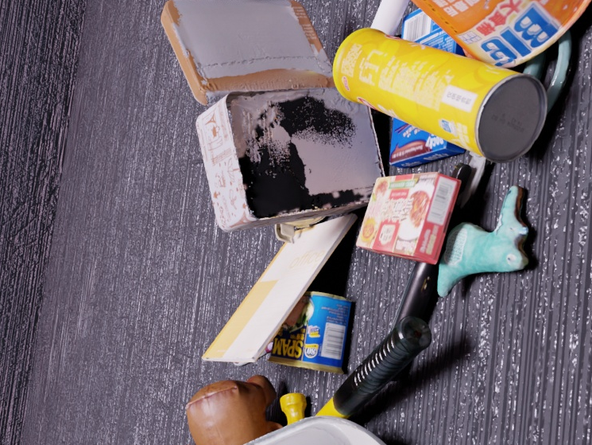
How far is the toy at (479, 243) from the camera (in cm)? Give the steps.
Edge pixels: (520, 187), (440, 296)
True size across the line of sight ≈ 11.3 cm
Size in the image = √((520 - 440)² + (296 - 187)²) = 135 px
Focal length ≈ 730 px
Distance = focal length × true size / size in the image = 730 × 11.3 / 135 = 61.1 cm
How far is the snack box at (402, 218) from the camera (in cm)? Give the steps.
Edge pixels: (427, 172), (400, 257)
True size across the line of sight ≈ 8.4 cm
Size in the image = √((427 - 400)² + (257 - 172)²) = 89 px
Distance = focal length × true size / size in the image = 730 × 8.4 / 89 = 68.9 cm
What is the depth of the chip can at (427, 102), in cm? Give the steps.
Edge pixels: (332, 64), (543, 127)
True size across the line of sight ≈ 19.1 cm
Size in the image = √((543 - 332)² + (127 - 64)²) = 220 px
Distance = focal length × true size / size in the image = 730 × 19.1 / 220 = 63.4 cm
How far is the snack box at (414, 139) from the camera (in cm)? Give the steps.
Edge pixels: (418, 8), (418, 165)
True size across the line of sight ≈ 15.2 cm
Size in the image = 165 - 8 = 157 px
Distance = focal length × true size / size in the image = 730 × 15.2 / 157 = 70.7 cm
